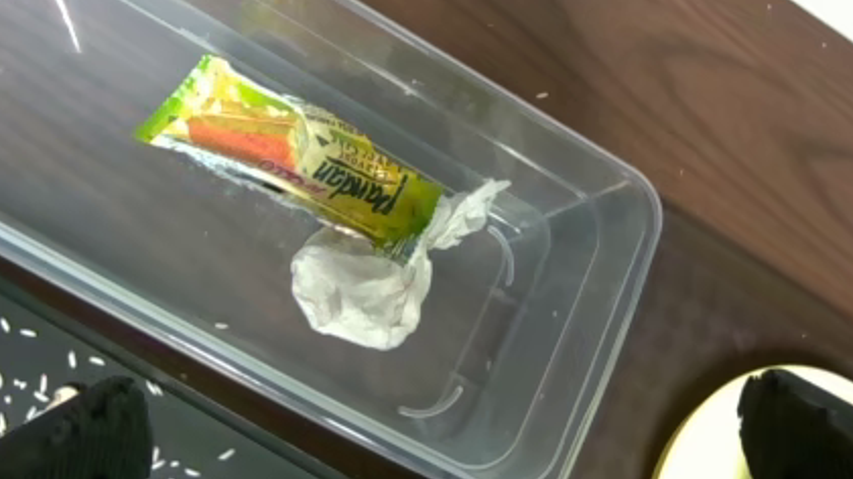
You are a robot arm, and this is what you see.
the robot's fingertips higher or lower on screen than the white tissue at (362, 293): lower
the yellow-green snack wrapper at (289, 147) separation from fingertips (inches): 8.7
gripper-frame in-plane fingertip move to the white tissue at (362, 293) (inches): 1.3 left, then 3.9 down
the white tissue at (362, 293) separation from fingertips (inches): 7.6
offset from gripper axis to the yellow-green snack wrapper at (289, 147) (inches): 2.7 left, then 1.9 down
